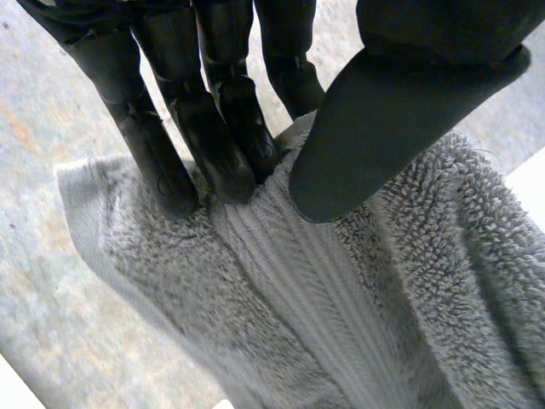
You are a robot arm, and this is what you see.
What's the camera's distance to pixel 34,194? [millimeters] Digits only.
549
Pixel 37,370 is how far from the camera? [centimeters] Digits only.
55.2
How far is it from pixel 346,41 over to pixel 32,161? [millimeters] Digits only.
622
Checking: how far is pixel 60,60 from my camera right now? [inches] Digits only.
21.9
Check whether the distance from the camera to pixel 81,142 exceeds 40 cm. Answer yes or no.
yes
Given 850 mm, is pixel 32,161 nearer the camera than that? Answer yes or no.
yes
